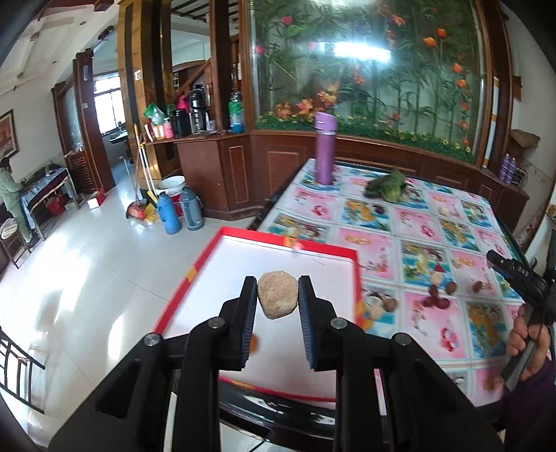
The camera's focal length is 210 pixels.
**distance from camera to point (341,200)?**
22.5 inches

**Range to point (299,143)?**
55.1 inches

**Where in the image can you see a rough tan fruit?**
(277,300)

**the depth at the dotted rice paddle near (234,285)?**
I can't spot any dotted rice paddle.

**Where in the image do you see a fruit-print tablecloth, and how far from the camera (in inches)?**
(417,223), 18.6 inches

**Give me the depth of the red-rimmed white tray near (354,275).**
13.5 inches

